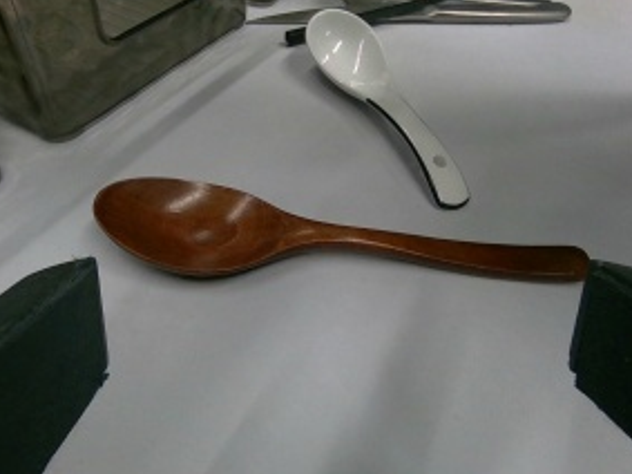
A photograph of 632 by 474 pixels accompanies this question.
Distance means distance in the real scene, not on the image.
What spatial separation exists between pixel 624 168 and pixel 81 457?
260mm

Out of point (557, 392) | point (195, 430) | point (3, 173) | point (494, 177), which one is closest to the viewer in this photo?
point (195, 430)

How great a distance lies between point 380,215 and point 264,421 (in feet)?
0.316

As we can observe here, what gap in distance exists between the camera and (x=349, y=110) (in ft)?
0.807

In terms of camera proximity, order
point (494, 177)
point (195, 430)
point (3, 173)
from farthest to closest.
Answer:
point (494, 177), point (3, 173), point (195, 430)

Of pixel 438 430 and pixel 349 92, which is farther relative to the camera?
pixel 349 92

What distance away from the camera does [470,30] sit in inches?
12.70

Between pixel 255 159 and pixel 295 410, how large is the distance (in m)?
0.112

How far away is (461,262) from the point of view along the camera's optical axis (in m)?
0.179

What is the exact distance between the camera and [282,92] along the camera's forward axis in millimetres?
248

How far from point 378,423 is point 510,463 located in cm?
3.9

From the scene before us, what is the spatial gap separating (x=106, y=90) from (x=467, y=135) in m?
0.173

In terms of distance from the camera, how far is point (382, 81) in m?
0.246

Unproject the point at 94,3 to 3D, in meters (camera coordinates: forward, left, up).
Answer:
(0.186, 0.087, 0.091)

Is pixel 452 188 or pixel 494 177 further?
pixel 494 177

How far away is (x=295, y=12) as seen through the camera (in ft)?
1.009

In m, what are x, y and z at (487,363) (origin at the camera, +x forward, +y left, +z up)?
(0.162, -0.057, -0.042)

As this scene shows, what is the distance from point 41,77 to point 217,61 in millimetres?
100

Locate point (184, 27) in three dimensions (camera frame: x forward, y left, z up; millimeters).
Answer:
(241, 66, 105)

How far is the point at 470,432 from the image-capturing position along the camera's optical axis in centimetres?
14.5

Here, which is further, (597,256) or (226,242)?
(597,256)

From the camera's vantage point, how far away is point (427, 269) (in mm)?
185

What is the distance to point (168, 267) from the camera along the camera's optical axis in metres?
0.160
